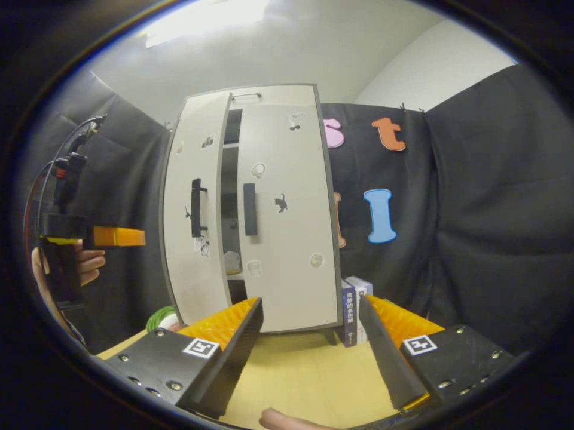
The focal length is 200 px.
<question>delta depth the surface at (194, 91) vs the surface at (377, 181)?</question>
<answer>About 56.6 cm.</answer>
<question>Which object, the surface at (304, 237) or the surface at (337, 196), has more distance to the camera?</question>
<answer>The surface at (337, 196).</answer>
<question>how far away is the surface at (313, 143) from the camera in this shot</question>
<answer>About 48.2 cm.</answer>
